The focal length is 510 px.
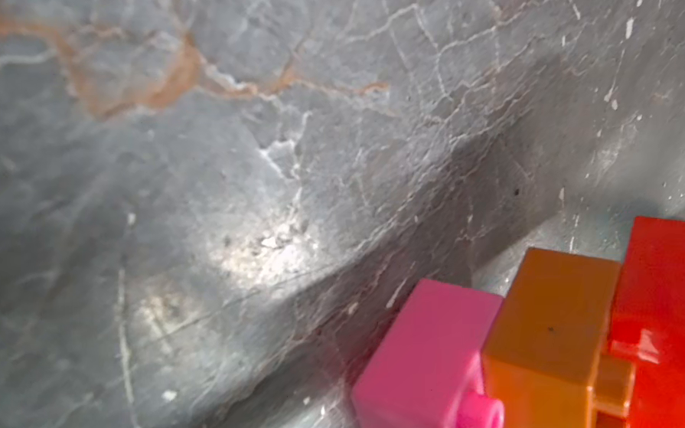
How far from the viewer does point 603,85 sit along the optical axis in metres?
0.140

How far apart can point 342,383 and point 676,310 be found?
6.3 centimetres

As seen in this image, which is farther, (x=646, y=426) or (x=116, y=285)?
(x=646, y=426)

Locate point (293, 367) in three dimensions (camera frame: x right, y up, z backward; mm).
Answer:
(-9, -26, -94)

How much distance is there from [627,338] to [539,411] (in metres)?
0.020

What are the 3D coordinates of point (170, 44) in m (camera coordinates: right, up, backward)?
(-0.022, 0.020, -0.066)

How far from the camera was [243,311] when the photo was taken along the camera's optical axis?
84 mm

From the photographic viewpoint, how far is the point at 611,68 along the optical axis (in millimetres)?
141

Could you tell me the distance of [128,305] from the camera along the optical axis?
7.2 centimetres

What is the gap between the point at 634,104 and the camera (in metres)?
0.155

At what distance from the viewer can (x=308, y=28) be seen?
7.8 cm

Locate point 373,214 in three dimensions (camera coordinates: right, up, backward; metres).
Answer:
(0.006, 0.000, -0.097)

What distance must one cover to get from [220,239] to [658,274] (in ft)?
0.264

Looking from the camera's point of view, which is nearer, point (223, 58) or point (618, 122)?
point (223, 58)

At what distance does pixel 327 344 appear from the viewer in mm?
99

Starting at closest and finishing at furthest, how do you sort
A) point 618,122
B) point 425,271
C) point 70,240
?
point 70,240 < point 425,271 < point 618,122

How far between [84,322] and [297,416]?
45mm

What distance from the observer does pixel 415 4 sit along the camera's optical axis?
0.294ft

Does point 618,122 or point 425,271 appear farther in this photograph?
point 618,122

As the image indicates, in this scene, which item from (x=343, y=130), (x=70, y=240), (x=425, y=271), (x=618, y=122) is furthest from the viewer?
(x=618, y=122)

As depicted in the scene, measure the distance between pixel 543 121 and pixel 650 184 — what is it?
0.083 metres

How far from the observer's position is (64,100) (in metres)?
0.061

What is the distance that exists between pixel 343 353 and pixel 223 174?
44 mm
